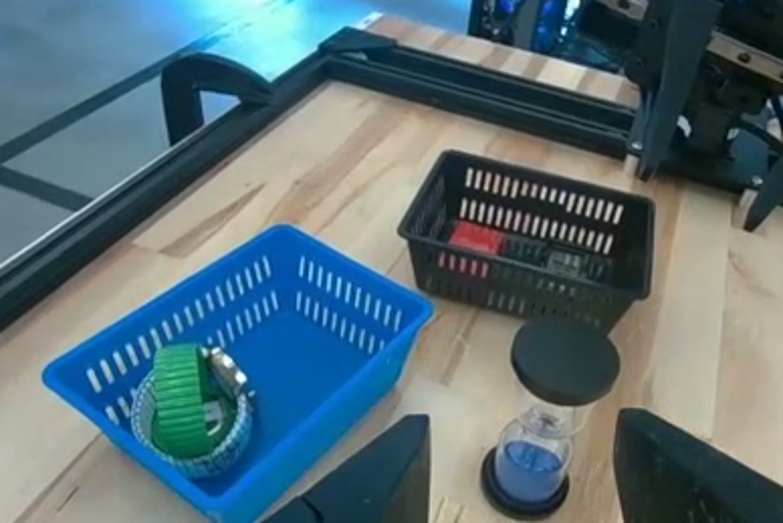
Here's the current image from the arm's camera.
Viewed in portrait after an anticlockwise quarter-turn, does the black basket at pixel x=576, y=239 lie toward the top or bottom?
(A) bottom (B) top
(B)
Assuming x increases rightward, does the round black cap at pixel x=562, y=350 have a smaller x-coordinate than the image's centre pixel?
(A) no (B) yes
(A)
